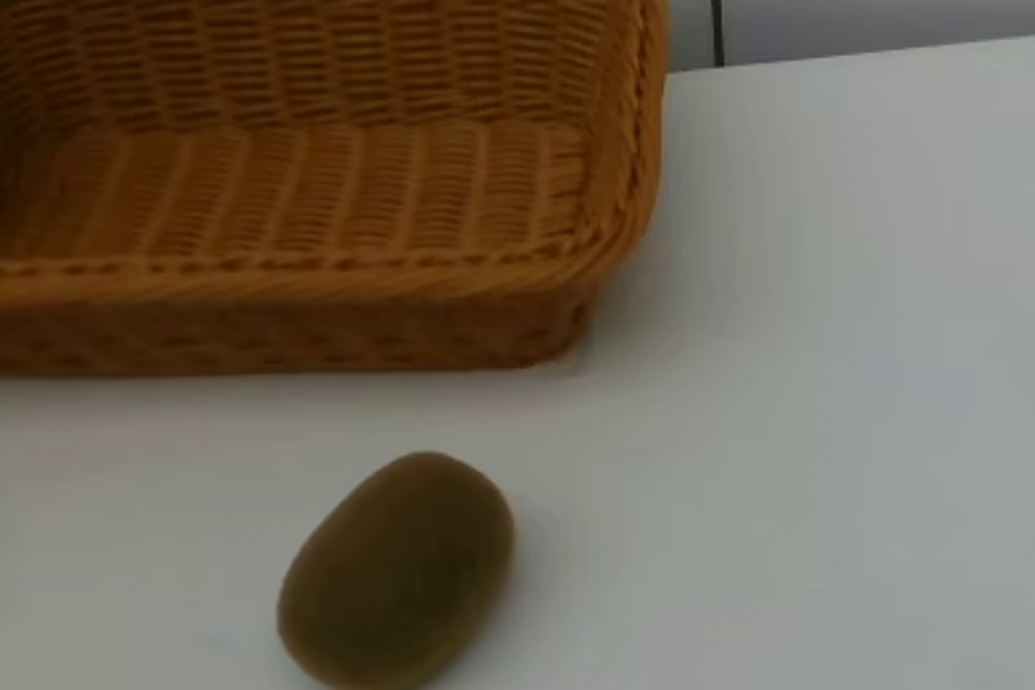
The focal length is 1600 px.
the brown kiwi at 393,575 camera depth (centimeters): 45.5
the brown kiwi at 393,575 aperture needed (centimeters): 8.0
